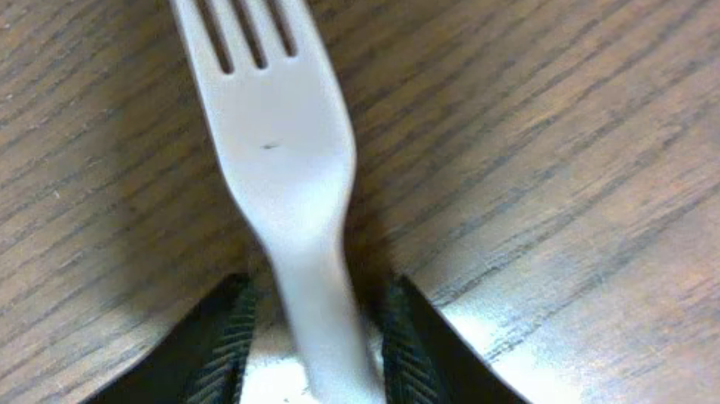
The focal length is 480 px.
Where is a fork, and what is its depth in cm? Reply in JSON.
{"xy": [270, 101], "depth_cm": 8.2}
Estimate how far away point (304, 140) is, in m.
0.080
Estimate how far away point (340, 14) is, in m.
0.090
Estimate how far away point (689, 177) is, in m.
0.092
